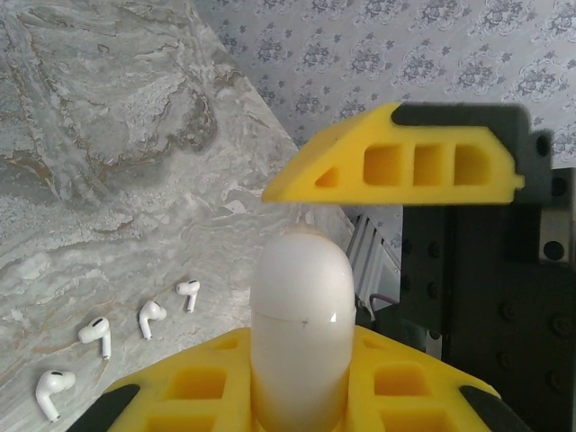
what is the distance from camera to the white earbuds near (95, 335) minus the distance to the surface at (300, 351)
In millimetres, please. A rough figure will do. Just the number.
209
Which is farther away in this picture, the closed white charging case near (301, 315) or the surface at (168, 280)?
surface at (168, 280)
What's nearer the camera in this picture, the surface at (549, 229) or the surface at (501, 21)?
surface at (549, 229)
Work out how far the surface at (447, 382) is from the camera's viewpoint. In millimetres, please. A rough figure will do. Just the number.
65
